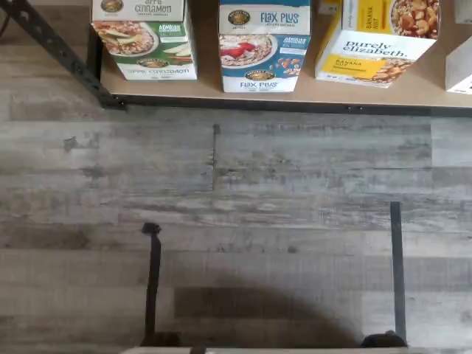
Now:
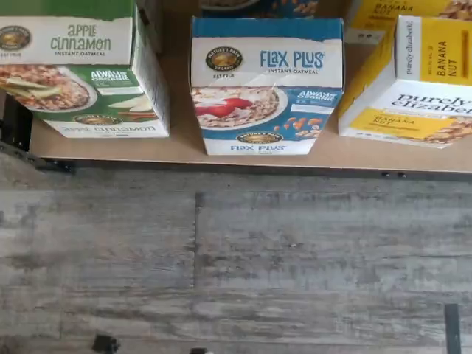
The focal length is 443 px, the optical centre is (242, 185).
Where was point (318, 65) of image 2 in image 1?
[295, 21]
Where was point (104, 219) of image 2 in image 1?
[148, 142]
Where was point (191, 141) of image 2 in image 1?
[212, 83]
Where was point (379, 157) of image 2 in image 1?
[343, 94]
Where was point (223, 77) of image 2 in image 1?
[238, 28]
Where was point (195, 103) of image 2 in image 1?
[221, 46]
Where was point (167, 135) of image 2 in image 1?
[195, 78]
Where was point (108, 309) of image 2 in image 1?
[152, 205]
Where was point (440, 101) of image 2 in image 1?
[372, 46]
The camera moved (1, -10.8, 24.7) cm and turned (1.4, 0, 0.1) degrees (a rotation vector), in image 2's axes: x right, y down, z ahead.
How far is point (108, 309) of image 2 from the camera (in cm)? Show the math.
In image 1: (152, 205)
Lens distortion: small
Without the rotation = (152, 205) rotated by (-1.4, 0, -0.1) degrees = (152, 216)
Parallax in y = 216 - 309 = -93 px
Pixels from centre = 216 - 185 = 31 px
Depth = (focal length * move down - pixels from centre * move ahead) / parallax = (443 * (-10.8) - 31 * 24.7) / (-93) = (-4784.4 - 765.7) / (-93) = -5550.1 / (-93) = 59.7 cm
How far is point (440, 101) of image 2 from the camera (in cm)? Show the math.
In image 1: (372, 46)
Lens distortion: small
Without the rotation = (372, 46) rotated by (-1.4, 0, -0.1) degrees = (371, 58)
Parallax in x = 371 - 440 = -69 px
Pixels from centre = 371 - 242 = 129 px
Depth = (focal length * move right - pixels from centre * move ahead) / parallax = (443 * 1 - 129 * 24.7) / (-69) = (443 - 3186.3) / (-69) = -2743.3 / (-69) = 39.8 cm
